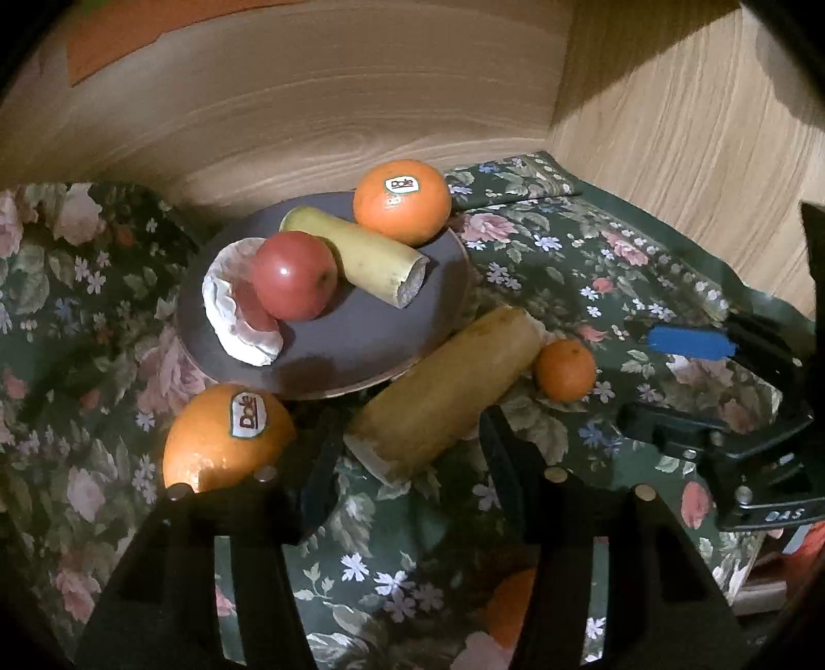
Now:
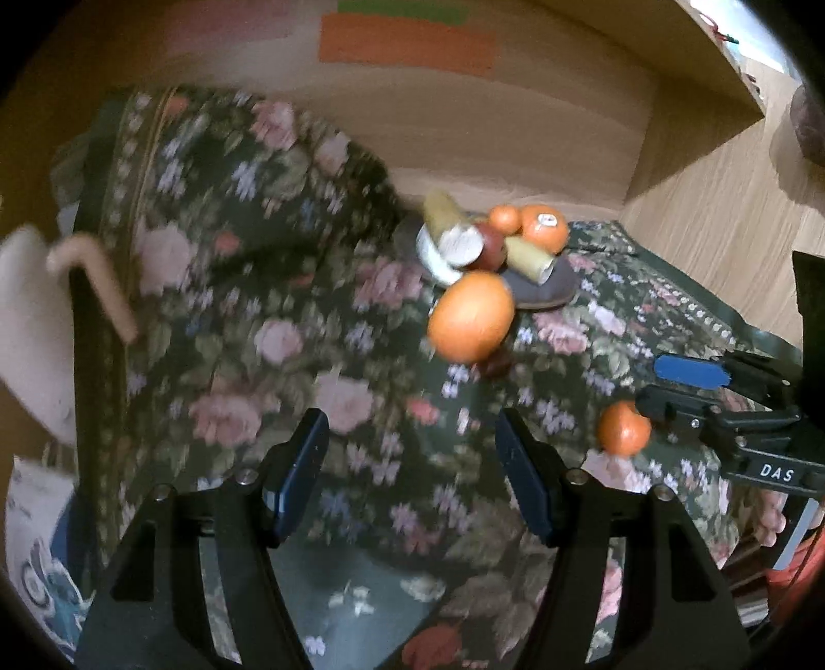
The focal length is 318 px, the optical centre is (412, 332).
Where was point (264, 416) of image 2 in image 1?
[93, 596]
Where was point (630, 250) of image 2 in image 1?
[567, 189]
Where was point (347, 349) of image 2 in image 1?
[136, 500]
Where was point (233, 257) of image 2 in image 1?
[29, 398]
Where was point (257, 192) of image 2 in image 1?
[12, 318]
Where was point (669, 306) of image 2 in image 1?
[634, 271]
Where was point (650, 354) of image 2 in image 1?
[610, 392]
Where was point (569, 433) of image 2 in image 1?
[434, 617]
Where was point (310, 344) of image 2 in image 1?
[109, 492]
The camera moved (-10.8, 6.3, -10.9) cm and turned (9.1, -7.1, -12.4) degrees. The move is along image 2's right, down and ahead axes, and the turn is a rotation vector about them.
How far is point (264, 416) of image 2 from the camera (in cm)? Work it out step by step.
In image 1: (93, 596)
Lens distortion: too large to triangulate
Estimated depth: about 15.9 cm
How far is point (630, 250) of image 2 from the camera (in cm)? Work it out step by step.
In image 1: (567, 189)
Lens distortion: too large to triangulate
Estimated depth: about 41.7 cm
